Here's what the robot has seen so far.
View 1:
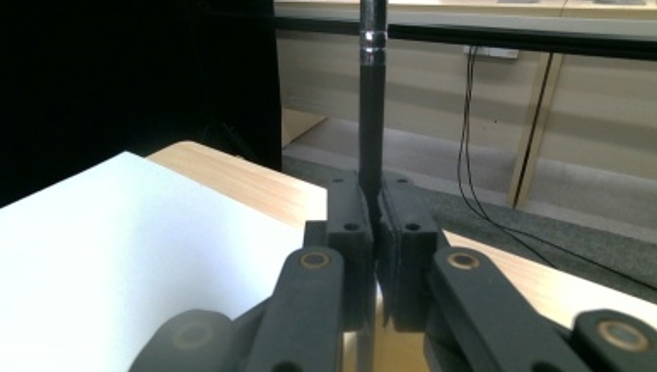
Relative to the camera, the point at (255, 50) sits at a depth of 1.24 m.
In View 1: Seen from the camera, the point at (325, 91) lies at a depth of 1.65 m.
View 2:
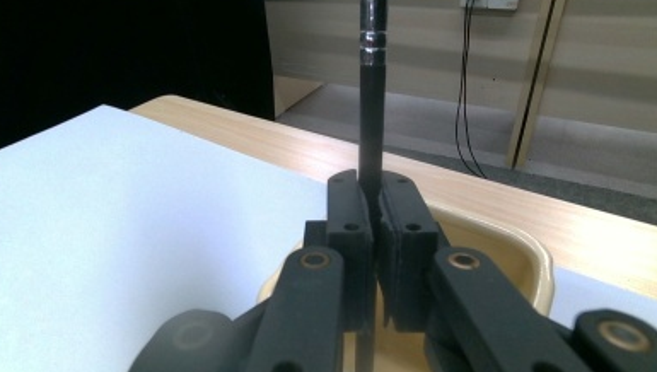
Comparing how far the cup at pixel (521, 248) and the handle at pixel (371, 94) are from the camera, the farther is the cup.
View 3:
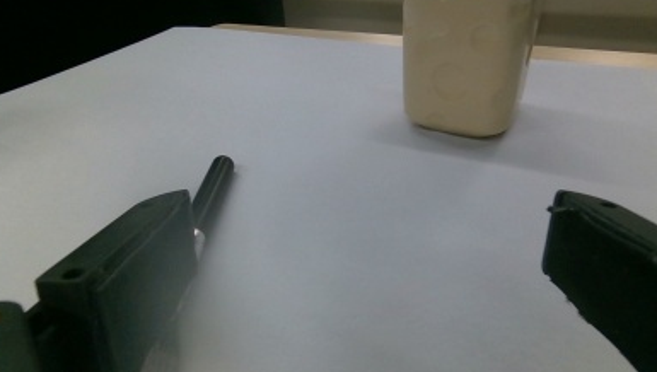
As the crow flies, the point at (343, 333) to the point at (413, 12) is 0.20 m.
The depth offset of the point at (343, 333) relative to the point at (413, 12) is -0.07 m.
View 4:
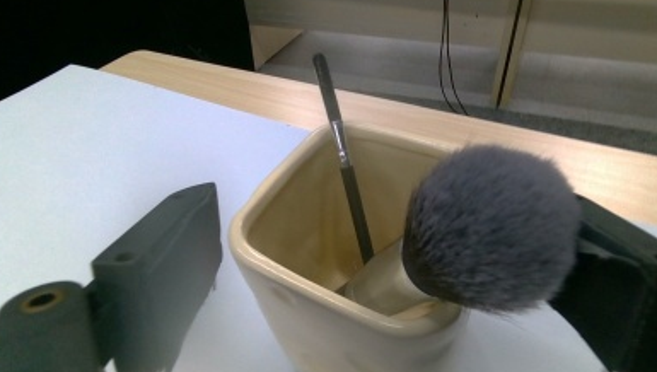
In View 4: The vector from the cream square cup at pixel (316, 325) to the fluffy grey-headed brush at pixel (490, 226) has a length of 0.07 m.
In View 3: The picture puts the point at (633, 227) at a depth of 0.07 m.
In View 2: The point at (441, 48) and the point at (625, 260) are 1.16 m apart.
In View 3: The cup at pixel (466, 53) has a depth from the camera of 0.24 m.
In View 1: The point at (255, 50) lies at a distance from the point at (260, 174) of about 0.83 m.
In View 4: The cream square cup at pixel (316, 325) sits 0.12 m from the camera.
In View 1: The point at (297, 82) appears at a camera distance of 1.71 m.
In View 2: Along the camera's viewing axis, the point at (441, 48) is 1.28 m out.
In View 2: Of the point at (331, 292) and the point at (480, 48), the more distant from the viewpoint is the point at (480, 48).
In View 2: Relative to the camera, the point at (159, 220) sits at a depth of 0.33 m.
